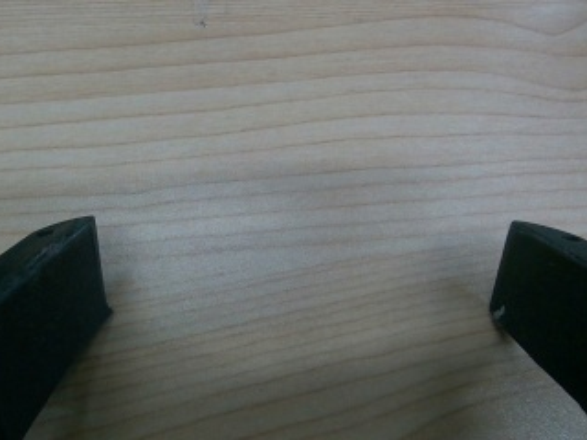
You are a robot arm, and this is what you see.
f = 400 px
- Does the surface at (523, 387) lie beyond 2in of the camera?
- yes
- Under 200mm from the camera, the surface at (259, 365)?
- yes
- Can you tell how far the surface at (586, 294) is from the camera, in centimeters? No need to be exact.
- 7cm
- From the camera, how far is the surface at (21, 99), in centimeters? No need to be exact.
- 12cm
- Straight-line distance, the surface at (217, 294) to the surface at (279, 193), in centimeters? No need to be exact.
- 3cm
